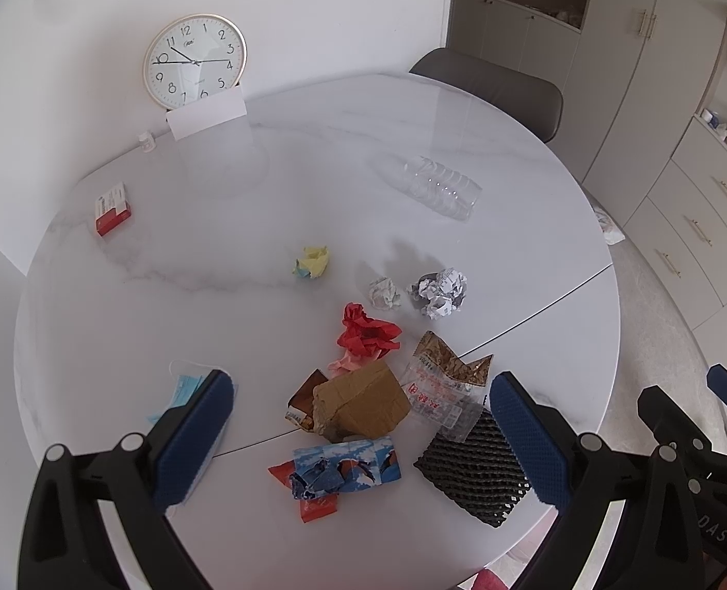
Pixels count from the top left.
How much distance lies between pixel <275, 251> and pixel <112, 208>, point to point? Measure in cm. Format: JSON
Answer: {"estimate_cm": 38.8}
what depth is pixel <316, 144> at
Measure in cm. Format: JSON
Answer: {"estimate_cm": 55.1}
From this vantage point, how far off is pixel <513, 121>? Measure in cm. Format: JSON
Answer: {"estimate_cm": 62.7}
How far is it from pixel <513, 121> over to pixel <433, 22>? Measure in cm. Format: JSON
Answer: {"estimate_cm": 41.6}
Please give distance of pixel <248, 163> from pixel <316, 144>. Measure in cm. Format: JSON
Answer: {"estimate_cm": 13.3}
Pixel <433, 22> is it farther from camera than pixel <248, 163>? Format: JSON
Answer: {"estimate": true}
